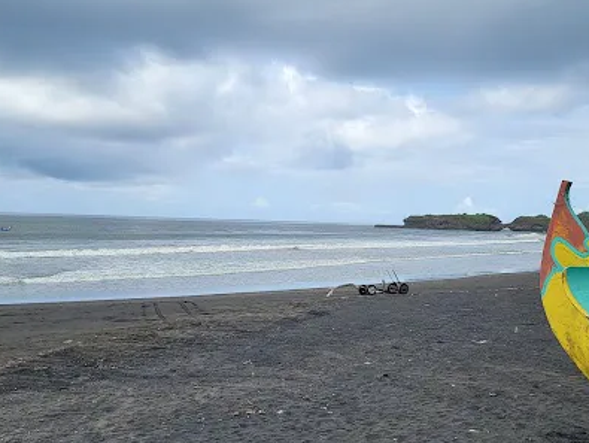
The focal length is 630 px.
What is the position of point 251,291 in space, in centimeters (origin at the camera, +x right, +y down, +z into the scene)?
(-125, 212, 1897)

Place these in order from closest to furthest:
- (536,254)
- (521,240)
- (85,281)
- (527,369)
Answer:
(527,369)
(85,281)
(536,254)
(521,240)

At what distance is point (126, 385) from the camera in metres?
7.62

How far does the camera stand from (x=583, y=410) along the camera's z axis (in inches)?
242

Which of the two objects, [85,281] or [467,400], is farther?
[85,281]

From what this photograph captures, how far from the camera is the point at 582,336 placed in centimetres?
527

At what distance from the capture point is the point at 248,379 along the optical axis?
778cm

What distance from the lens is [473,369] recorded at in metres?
8.04

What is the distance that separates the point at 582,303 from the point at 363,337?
5013 millimetres

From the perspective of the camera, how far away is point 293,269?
27.9m

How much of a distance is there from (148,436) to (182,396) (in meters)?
1.36

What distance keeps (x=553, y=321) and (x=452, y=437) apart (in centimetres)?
181

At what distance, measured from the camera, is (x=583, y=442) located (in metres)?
5.25

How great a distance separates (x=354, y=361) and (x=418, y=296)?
7734 millimetres

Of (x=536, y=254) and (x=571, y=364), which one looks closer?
(x=571, y=364)

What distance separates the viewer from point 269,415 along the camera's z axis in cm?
621

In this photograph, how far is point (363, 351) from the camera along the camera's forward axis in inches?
367

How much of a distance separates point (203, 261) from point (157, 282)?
9774 mm

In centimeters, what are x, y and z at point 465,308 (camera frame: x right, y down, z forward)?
(384, 194, 1361)

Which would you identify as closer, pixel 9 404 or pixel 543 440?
pixel 543 440

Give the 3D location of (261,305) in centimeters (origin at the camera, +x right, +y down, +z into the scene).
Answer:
(-76, 203, 1525)

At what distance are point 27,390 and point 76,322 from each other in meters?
5.61

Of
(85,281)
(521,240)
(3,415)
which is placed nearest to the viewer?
(3,415)
